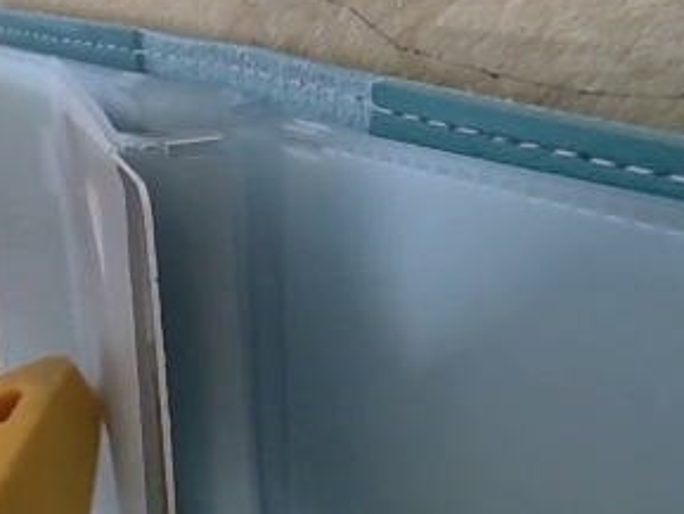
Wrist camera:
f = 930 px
- depth from camera for pixel [128, 43]
In centimetres, please.
- ~12.0 centimeters
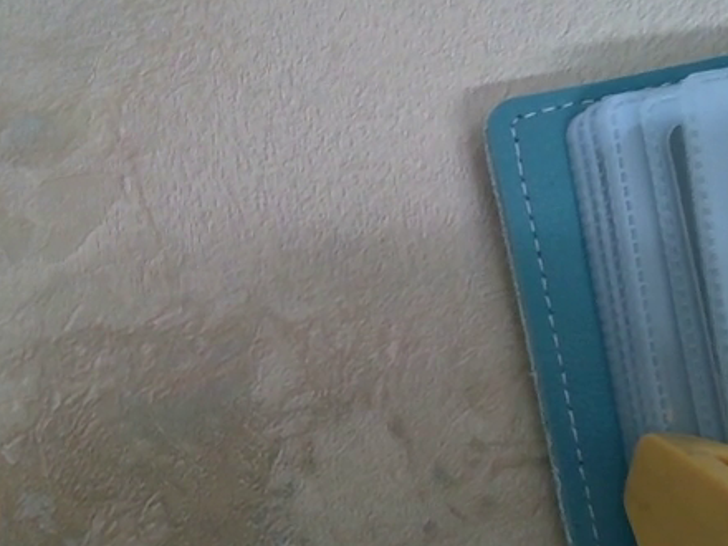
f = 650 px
- depth from camera for pixel [100, 371]
In centimetres, please.
- ~10.2 centimeters
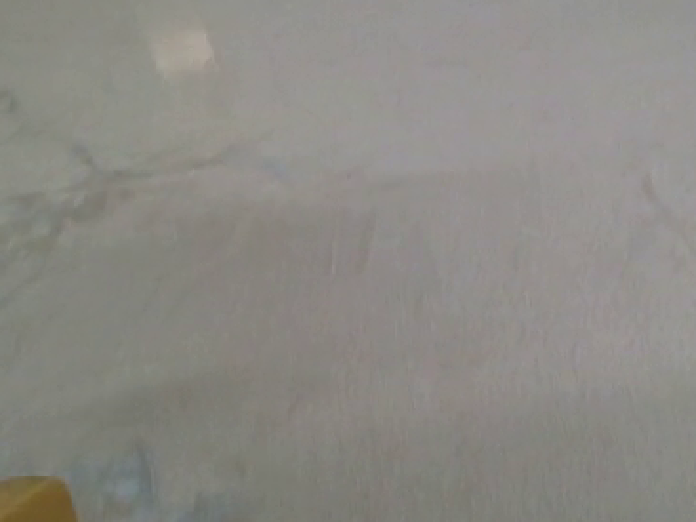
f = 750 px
- depth from camera for pixel [199, 147]
In centimetres, please.
- ~24.3 centimeters
